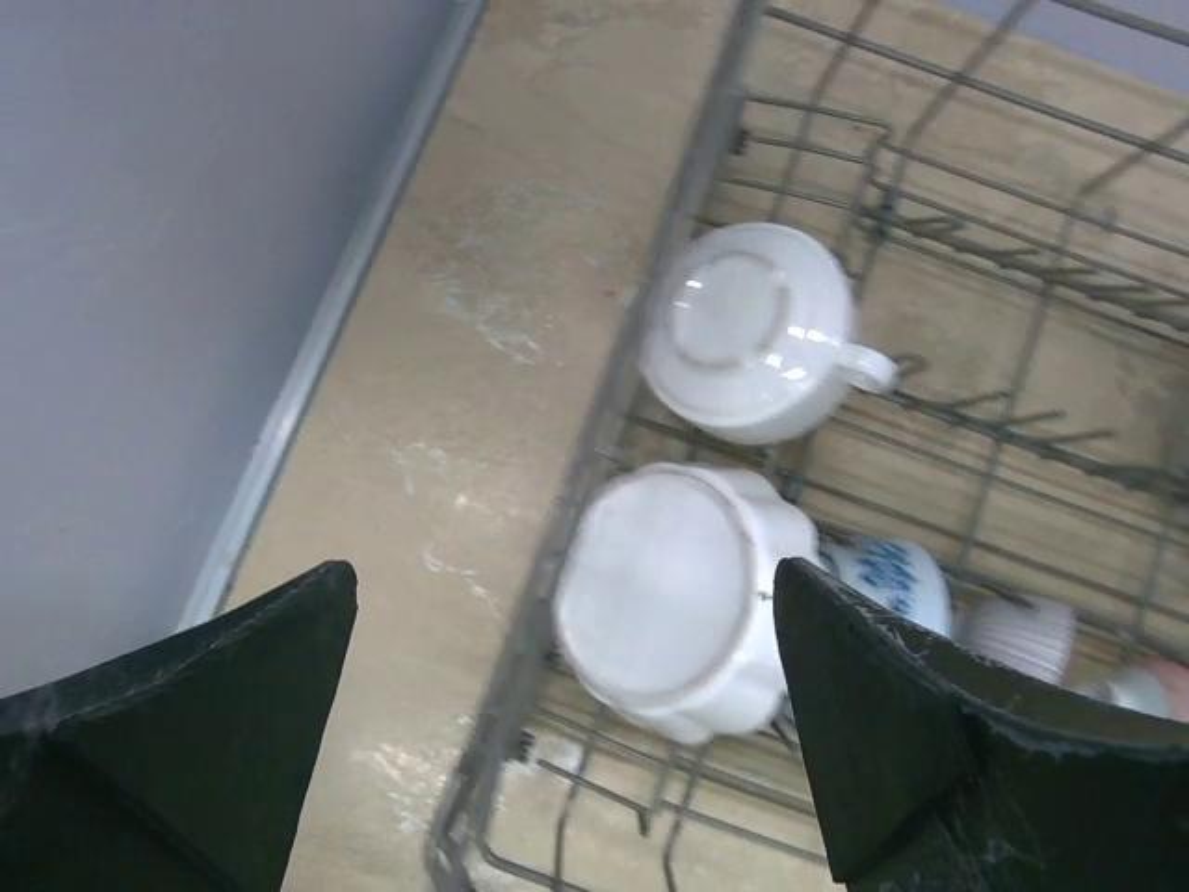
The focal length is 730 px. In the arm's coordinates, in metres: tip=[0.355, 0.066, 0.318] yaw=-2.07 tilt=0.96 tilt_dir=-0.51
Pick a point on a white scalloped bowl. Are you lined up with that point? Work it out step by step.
White scalloped bowl: pixel (673, 606)
Spot straight below the gripper: (576, 559)
Gap right in the picture ≈ 0.044 m
Gap up in the picture ≈ -0.020 m
Picture right, in the arm's axes = (cos(yaw), sin(yaw)) = (cos(-2.07), sin(-2.07)) = (-0.479, -0.878)
Picture up, in the arm's axes = (-sin(yaw), cos(yaw)) = (0.878, -0.479)
Move = gap right × picture right + gap up × picture up = 0.044 × (-0.479, -0.878) + (-0.020) × (0.878, -0.479) = (-0.039, -0.029) m
Goal = tip + move = (0.355, 0.066) + (-0.039, -0.029) = (0.316, 0.037) m
Length of the move = √((-0.039)² + (-0.029)²) = 0.049 m
Lined up (within 0.02 m)? 0.049 ≥ 0.02, so no
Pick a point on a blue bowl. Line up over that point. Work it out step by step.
Blue bowl: pixel (887, 582)
Spot straight below the gripper: (576, 559)
Gap right in the picture ≈ 0.142 m
Gap up in the picture ≈ -0.010 m
Picture right, in the arm's axes = (cos(yaw), sin(yaw)) = (cos(-2.07), sin(-2.07)) = (-0.479, -0.878)
Picture up, in the arm's axes = (-sin(yaw), cos(yaw)) = (0.878, -0.479)
Move = gap right × picture right + gap up × picture up = 0.142 × (-0.479, -0.878) + (-0.010) × (0.878, -0.479) = (-0.077, -0.120) m
Goal = tip + move = (0.355, 0.066) + (-0.077, -0.120) = (0.278, -0.054) m
Length of the move = √((-0.077)² + (-0.120)²) = 0.143 m
Lined up before moving (within 0.02 m)? 0.143 ≥ 0.02, so no
